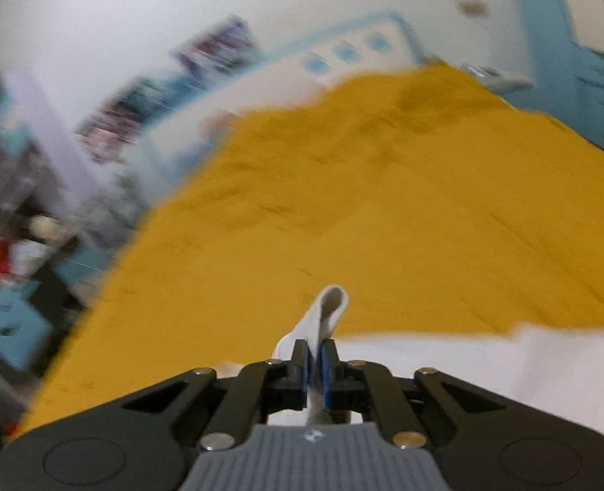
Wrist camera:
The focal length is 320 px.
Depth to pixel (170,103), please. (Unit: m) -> Depth: 1.615 m.
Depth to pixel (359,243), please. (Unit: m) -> Depth: 0.576 m.
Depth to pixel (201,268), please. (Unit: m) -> Depth: 0.807 m.
